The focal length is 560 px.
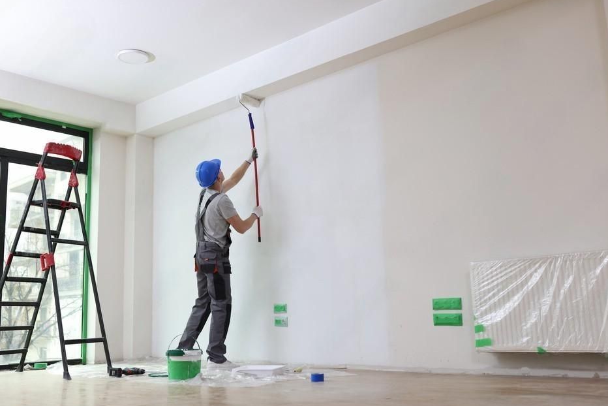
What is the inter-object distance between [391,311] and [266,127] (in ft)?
6.49

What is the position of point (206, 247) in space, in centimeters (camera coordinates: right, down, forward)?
(-73, 33, 422)

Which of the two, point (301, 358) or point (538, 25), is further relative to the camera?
point (301, 358)

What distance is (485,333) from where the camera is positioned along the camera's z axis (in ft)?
11.1

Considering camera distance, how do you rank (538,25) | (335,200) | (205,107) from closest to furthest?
(538,25) < (335,200) < (205,107)

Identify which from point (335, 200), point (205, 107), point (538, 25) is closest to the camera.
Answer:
point (538, 25)

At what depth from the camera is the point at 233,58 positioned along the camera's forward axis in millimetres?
4996

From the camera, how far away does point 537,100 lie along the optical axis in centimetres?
347

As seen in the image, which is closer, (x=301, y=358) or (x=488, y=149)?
(x=488, y=149)

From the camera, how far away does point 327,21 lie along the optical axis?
442 centimetres

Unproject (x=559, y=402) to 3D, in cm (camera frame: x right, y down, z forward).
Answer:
(104, 81, 230)

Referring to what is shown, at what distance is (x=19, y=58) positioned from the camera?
4832 mm

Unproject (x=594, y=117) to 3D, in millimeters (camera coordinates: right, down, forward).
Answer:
(1678, -492, 3255)

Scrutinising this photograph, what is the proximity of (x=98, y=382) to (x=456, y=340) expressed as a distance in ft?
7.56

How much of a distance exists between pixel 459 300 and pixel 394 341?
56cm

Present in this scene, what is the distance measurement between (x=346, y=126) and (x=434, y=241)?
116 centimetres

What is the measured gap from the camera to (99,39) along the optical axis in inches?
180

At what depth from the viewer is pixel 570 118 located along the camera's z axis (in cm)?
334

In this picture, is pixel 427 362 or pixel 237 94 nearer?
pixel 427 362

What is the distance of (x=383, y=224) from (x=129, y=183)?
3.05 m

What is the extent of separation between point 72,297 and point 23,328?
1070 mm

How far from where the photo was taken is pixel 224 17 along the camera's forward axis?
4297mm

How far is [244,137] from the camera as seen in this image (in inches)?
201
